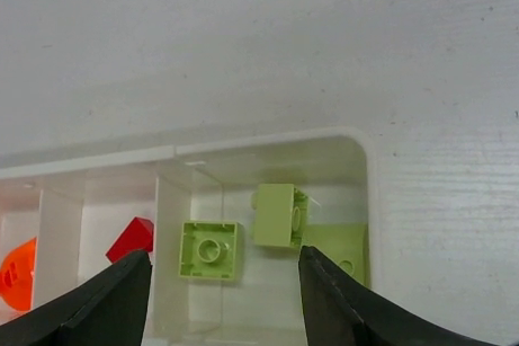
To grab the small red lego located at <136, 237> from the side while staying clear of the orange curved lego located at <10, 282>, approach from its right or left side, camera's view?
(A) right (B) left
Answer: (A) right
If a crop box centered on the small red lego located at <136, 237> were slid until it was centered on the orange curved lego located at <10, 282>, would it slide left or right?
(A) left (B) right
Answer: (A) left
